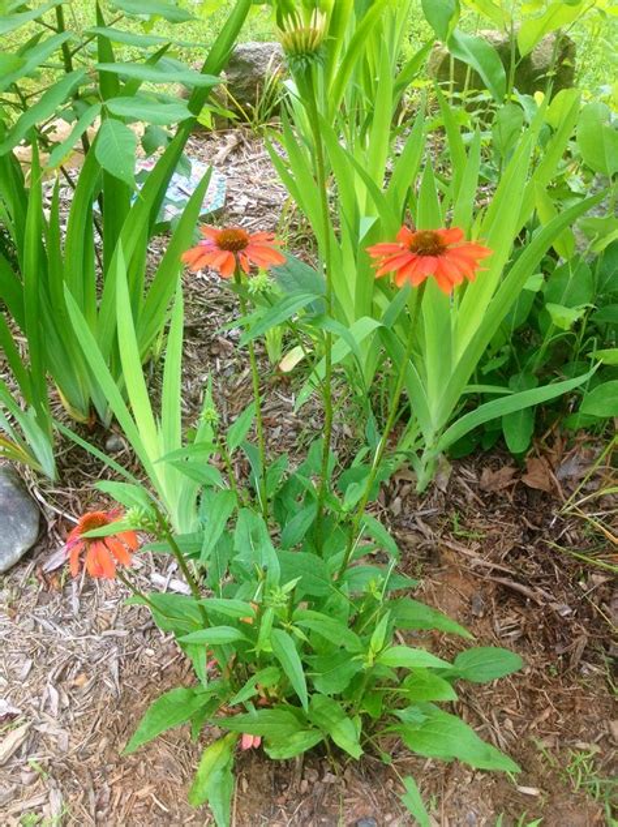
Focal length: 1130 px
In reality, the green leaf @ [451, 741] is four centimetres wide.
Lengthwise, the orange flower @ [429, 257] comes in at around nine centimetres.
